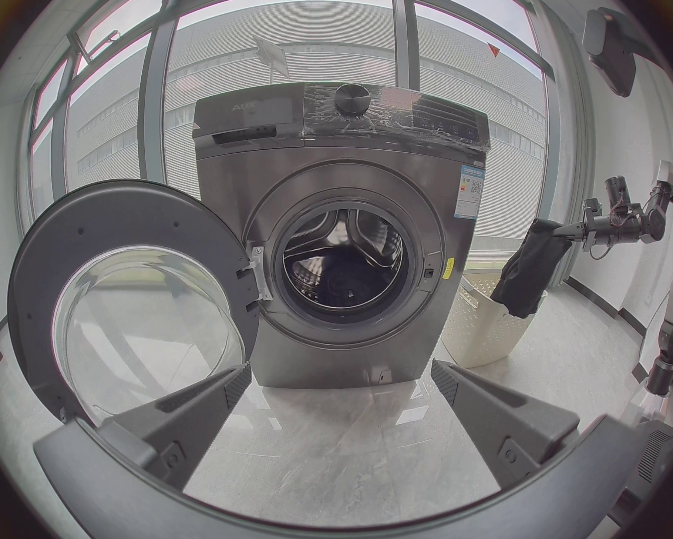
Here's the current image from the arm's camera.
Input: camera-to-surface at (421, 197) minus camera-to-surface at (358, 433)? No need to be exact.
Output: around -131 mm
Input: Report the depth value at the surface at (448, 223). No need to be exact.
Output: around 363 mm
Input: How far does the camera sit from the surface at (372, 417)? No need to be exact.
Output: around 517 mm
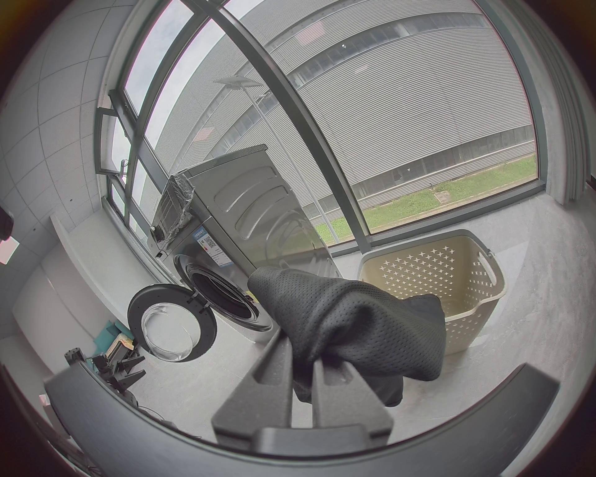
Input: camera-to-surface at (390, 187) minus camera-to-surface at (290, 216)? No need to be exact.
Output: around 285 mm
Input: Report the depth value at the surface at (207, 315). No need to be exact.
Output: around 663 mm
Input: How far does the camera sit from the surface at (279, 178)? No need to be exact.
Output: around 575 mm
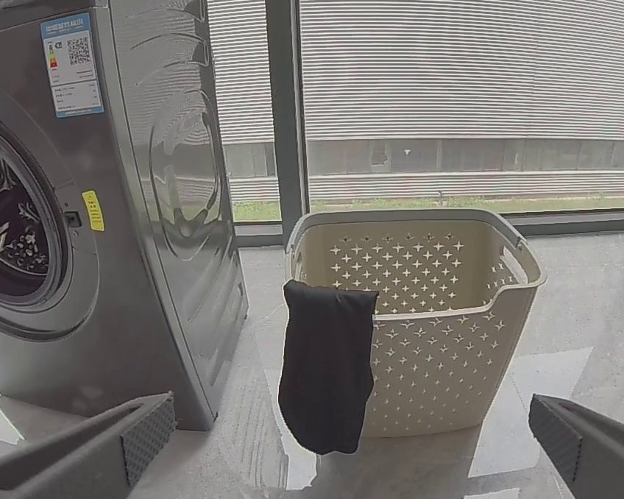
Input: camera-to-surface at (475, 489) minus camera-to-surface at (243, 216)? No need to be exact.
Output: around -731 mm
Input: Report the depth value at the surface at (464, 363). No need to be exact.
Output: around 551 mm
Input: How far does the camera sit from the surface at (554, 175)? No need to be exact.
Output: around 1195 mm
